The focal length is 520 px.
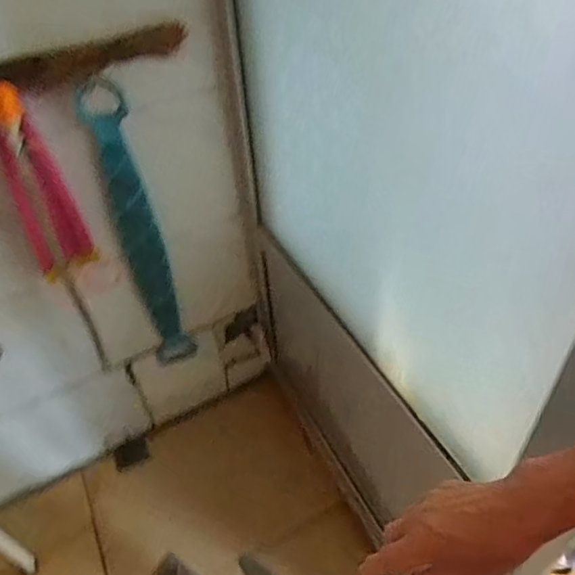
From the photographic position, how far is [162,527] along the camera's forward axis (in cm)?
136.5

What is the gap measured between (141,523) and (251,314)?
614 mm

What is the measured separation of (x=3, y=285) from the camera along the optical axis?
101.3cm

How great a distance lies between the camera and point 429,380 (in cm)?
77.1

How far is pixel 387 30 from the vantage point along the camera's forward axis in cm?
55.8

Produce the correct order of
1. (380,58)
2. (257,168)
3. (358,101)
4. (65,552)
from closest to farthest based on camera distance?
(380,58)
(358,101)
(257,168)
(65,552)

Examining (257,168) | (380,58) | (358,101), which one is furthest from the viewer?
(257,168)

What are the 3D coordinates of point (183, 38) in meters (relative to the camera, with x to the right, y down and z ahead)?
(-0.176, -0.423, 0.891)

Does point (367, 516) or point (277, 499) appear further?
point (277, 499)

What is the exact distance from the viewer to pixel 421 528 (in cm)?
40.7

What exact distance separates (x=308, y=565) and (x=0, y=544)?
2.311ft

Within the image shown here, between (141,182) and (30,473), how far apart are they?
0.84 metres

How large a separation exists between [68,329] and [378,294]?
71.6cm

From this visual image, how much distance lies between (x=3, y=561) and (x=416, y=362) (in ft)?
3.70

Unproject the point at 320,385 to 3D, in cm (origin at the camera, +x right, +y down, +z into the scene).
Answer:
(8.0, 23.9, 127.3)

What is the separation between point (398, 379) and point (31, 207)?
681 mm

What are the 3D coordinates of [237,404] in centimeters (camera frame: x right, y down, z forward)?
(-14.5, 33.6, 151.0)

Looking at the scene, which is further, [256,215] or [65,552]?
[65,552]

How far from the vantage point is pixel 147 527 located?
1.36 metres

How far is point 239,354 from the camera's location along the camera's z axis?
1475 millimetres

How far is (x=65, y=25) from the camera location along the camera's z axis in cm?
78.9

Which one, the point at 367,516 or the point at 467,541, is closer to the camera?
the point at 467,541

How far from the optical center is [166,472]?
1443mm
